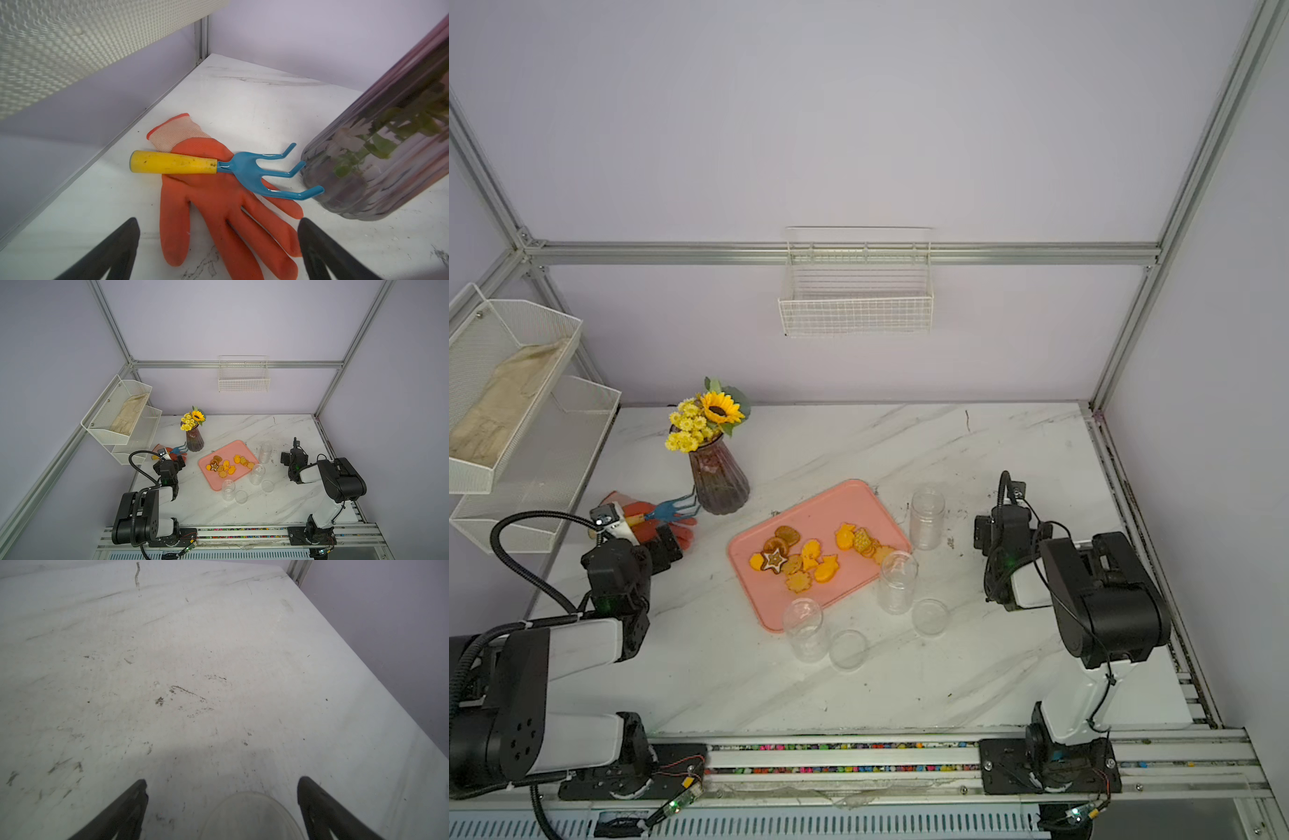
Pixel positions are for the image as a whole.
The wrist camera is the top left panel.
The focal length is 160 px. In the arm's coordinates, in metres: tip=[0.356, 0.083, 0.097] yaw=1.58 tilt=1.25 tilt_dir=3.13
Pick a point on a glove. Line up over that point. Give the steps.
Glove: at (218, 206)
Going straight down, the gripper lands at: (216, 255)
Offset right in the picture ≈ 0.002 m
Offset up in the picture ≈ 0.037 m
Picture right, in the arm's axes = (cos(yaw), sin(yaw)) = (cos(1.58), sin(1.58)) = (-0.009, 1.000)
Picture up, in the arm's axes = (-sin(yaw), cos(yaw)) = (-1.000, -0.009)
Move = offset right · picture right + offset up · picture up = 0.002 · (-0.009, 1.000) + 0.037 · (-1.000, -0.009) = (-0.037, 0.002) m
Goal = tip + move = (0.356, 0.083) + (-0.037, 0.002) = (0.319, 0.085) m
Distance to move = √((-0.037)² + 0.002²) = 0.037 m
Lined up before the move (within 0.02 m)? 0.037 ≥ 0.02, so no
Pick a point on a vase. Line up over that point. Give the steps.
Vase: at (379, 150)
Going straight down, the gripper lands at: (216, 255)
Offset right in the picture ≈ 0.126 m
Offset up in the picture ≈ 0.051 m
Picture right, in the arm's axes = (cos(yaw), sin(yaw)) = (cos(1.58), sin(1.58)) = (-0.009, 1.000)
Picture up, in the arm's axes = (-sin(yaw), cos(yaw)) = (-1.000, -0.009)
Move = offset right · picture right + offset up · picture up = 0.126 · (-0.009, 1.000) + 0.051 · (-1.000, -0.009) = (-0.052, 0.126) m
Goal = tip + move = (0.356, 0.083) + (-0.052, 0.126) = (0.304, 0.209) m
Distance to move = √((-0.052)² + 0.126²) = 0.136 m
Lined up before the move (within 0.02 m)? 0.136 ≥ 0.02, so no
